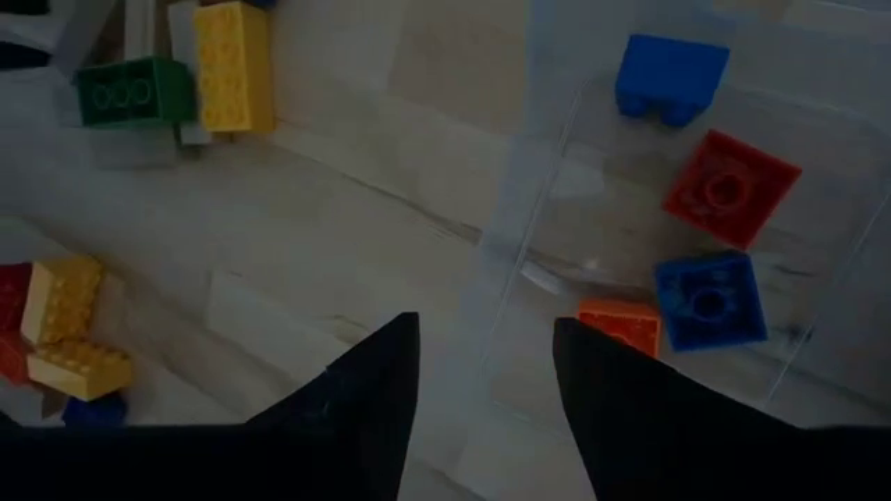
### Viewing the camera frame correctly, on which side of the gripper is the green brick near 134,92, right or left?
Left

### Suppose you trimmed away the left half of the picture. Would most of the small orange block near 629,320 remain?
Yes

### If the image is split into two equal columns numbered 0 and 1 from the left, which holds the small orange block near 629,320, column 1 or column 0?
Column 1

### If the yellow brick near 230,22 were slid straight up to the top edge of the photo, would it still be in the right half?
No

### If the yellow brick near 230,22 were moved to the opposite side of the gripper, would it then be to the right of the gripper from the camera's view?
Yes

